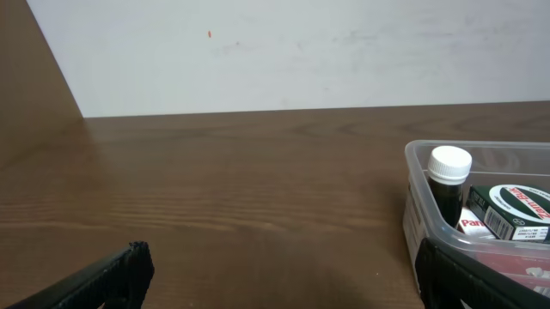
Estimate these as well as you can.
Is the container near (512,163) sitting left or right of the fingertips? right
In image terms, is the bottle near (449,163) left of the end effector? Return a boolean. False
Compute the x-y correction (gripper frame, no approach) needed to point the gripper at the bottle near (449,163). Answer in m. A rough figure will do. right 0.14, down 0.03
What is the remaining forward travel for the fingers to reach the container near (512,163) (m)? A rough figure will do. 0.17
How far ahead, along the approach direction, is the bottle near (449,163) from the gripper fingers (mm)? 123
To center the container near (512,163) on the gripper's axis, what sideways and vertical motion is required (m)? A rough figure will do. right 0.23, down 0.06
